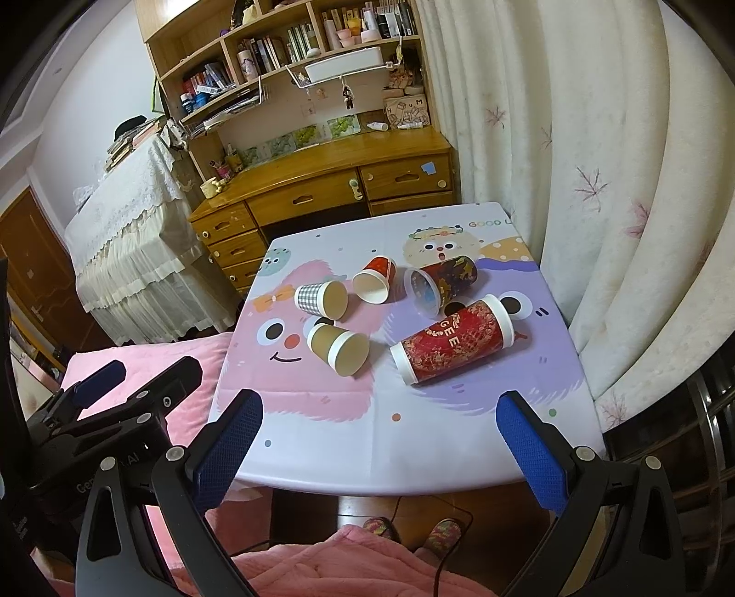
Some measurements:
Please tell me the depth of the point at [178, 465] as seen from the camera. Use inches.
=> The depth is 2.4 inches.
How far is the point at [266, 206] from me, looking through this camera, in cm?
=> The point at [266, 206] sits about 135.2 centimetres away.
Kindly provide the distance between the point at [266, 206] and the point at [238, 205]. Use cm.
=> My estimate is 18.0 centimetres.
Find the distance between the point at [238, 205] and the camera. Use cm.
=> Around 134.6 centimetres.
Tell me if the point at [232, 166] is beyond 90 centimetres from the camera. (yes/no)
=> yes
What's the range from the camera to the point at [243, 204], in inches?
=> Estimated at 52.7 inches.
